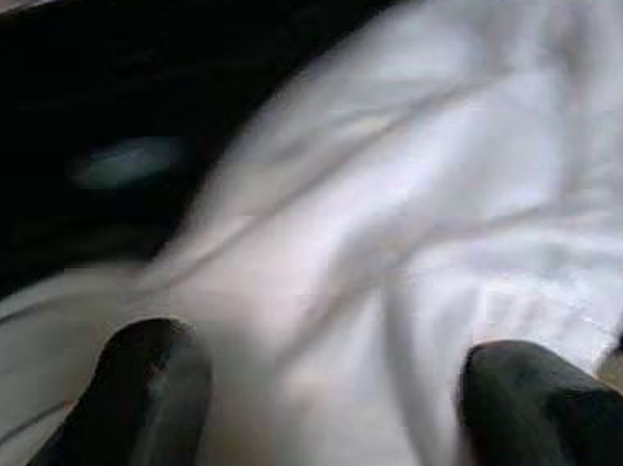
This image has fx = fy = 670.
Distance from the surface at (429, 224) to the surface at (490, 305)?

1.8 centimetres

How far is the surface at (445, 435) from where the picture was taken?

9.0 centimetres

What depth would a depth sensor at the camera report for the surface at (490, 305)?

10.6 centimetres

In this picture, how far from the camera is the surface at (53, 455)?

6.6 centimetres

Which sits further from the lens, the surface at (213, 432) or the surface at (429, 224)?

the surface at (429, 224)

the depth at the surface at (330, 172)?

12.7 centimetres

Tell me the distance between the surface at (366, 417) and the surface at (53, 455).

4.3 centimetres

How far off is the surface at (366, 417) from whoever took this picture?

9.2 centimetres

